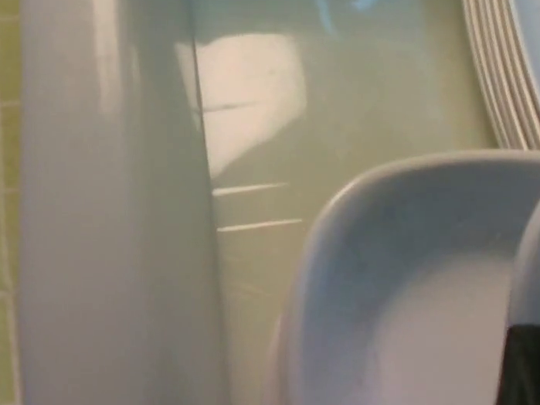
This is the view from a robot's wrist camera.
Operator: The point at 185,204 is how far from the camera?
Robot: approximately 0.275 m
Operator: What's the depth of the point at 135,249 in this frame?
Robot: approximately 0.187 m
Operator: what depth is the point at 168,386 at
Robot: approximately 0.196 m
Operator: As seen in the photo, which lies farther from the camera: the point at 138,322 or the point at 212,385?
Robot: the point at 212,385
